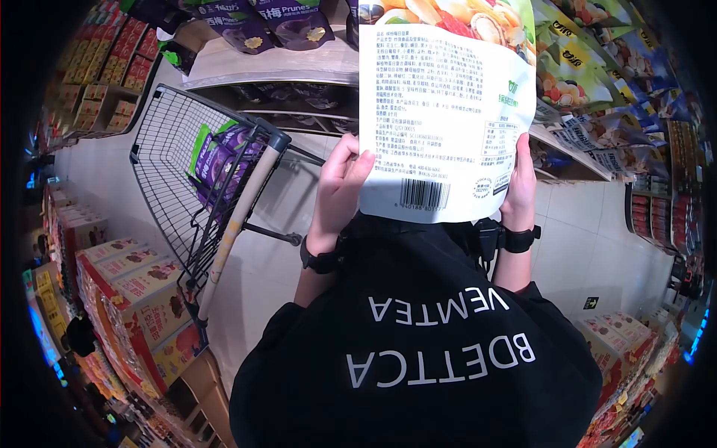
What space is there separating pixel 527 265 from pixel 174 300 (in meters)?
1.832

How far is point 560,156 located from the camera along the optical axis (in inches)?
22.56

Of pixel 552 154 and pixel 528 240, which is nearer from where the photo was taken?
pixel 528 240

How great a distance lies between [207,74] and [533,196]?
91.3 centimetres

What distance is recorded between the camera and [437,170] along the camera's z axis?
20.5 cm

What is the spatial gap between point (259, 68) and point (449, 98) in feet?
1.981

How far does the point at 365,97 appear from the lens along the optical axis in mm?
185

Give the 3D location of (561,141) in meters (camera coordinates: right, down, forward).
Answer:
(0.589, -0.244, 0.484)

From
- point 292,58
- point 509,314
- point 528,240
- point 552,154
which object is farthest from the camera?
point 552,154

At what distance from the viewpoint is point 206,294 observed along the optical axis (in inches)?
15.66

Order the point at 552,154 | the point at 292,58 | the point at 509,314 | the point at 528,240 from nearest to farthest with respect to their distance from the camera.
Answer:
the point at 509,314 < the point at 528,240 < the point at 292,58 < the point at 552,154

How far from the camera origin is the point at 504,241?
300mm

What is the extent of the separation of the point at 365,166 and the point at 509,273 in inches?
10.70

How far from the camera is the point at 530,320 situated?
0.180m

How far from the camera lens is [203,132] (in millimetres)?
626

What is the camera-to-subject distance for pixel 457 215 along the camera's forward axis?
23.5 centimetres

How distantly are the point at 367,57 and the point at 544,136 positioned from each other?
62.4 centimetres

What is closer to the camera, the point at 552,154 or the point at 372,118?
the point at 372,118

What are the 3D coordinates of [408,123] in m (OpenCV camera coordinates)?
(0.035, -0.086, 0.187)

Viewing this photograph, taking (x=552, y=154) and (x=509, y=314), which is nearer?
(x=509, y=314)

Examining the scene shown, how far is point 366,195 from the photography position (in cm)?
24.0

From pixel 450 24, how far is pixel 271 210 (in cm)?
138.4

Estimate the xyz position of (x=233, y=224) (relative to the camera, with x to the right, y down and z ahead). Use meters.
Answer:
(-0.253, 0.006, 0.374)
